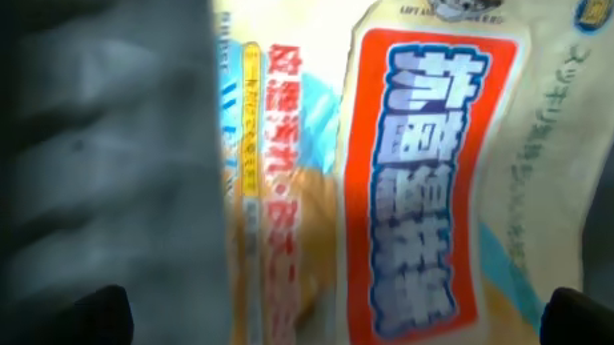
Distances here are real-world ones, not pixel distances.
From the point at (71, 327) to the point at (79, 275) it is 6cm.
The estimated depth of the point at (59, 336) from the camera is 8cm.
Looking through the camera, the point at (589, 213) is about 14cm away.
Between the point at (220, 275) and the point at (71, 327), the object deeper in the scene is the point at (220, 275).
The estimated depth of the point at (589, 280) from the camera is 15cm.
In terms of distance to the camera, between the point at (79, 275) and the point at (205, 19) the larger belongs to the point at (79, 275).
